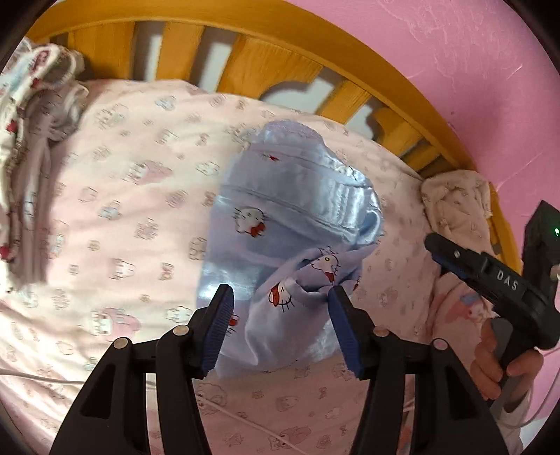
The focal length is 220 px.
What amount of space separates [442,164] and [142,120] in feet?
1.902

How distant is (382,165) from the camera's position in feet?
1.098

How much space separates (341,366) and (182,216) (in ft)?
0.752

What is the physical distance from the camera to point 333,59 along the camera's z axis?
20.2 centimetres

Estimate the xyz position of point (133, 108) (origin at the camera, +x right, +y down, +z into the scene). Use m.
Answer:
(-0.164, -0.140, 0.170)

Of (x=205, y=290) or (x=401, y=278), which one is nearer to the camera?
(x=205, y=290)

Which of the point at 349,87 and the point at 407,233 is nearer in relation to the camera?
the point at 349,87

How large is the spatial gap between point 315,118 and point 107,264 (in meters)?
0.308

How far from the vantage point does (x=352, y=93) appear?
0.252 meters

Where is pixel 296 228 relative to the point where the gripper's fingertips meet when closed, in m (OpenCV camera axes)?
(0.015, -0.038, 0.042)

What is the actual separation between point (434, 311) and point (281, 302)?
331 millimetres

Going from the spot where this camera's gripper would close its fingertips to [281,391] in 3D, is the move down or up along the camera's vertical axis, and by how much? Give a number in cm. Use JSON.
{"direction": "down", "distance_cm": 12.1}

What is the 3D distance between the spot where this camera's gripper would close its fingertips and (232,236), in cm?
6.4

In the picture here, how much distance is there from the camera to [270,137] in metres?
0.190

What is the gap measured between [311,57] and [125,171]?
24.7 centimetres

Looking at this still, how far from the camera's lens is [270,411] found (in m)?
0.156

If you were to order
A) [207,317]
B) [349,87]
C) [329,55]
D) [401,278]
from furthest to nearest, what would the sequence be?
1. [401,278]
2. [349,87]
3. [329,55]
4. [207,317]

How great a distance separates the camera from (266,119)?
0.246 metres

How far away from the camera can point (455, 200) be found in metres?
0.346

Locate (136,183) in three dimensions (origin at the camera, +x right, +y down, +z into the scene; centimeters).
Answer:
(-12.9, -4.5, 16.1)

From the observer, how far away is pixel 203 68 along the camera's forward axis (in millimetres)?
212

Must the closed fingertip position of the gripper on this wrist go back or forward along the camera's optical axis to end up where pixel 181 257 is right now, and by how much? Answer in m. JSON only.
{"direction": "forward", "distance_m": 0.036}

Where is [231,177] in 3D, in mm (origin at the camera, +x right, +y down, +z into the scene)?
(-42, -49, 184)

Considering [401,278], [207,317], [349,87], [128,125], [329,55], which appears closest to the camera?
[207,317]

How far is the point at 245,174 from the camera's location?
7.14 inches

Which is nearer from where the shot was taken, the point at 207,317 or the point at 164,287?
the point at 207,317

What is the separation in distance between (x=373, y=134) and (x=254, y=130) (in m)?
0.242
